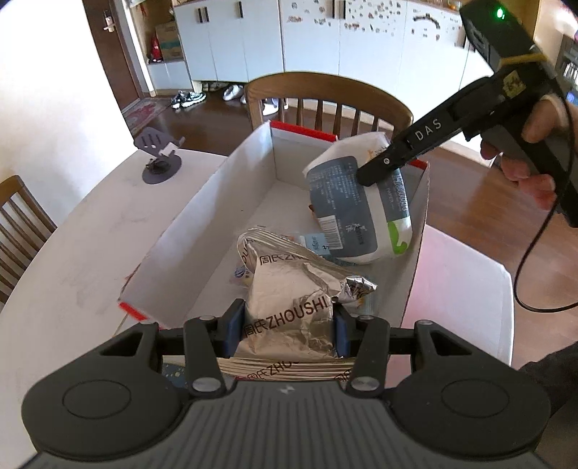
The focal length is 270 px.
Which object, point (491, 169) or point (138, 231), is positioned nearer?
point (138, 231)

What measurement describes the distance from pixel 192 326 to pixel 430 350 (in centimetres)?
8.2

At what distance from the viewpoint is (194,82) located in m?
2.179

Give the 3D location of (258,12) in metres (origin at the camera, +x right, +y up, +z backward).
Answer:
(-0.195, 1.616, -1.397)

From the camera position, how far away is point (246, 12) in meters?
1.419

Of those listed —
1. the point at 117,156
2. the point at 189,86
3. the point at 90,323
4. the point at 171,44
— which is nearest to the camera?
the point at 90,323

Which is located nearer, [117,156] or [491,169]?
[117,156]

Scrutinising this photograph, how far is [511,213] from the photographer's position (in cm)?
129.9

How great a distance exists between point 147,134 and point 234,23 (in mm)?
1843

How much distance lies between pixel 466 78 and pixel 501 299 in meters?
1.631

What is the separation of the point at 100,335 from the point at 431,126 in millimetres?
413

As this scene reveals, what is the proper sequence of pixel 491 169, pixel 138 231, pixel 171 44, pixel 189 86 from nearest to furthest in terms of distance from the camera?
pixel 138 231, pixel 491 169, pixel 171 44, pixel 189 86

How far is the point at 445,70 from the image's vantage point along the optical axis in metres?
1.203

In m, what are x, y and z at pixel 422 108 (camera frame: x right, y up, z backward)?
(0.925, 0.899, -1.507)

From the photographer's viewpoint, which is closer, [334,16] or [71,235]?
[71,235]

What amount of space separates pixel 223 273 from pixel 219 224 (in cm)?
6.2

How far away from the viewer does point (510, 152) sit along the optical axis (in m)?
0.136

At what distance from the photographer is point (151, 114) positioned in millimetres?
2192

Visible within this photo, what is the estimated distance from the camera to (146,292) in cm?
21.8

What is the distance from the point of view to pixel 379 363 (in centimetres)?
6.6

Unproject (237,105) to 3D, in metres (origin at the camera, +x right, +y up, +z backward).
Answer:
(-0.423, 1.171, -2.108)

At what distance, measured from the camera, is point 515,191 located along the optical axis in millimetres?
1404

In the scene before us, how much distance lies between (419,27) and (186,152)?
1.577 meters
